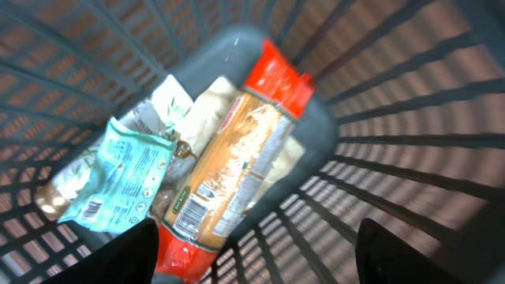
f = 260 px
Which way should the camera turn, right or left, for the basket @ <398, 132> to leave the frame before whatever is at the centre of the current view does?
Left

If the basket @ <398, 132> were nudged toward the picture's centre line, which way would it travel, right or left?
Left

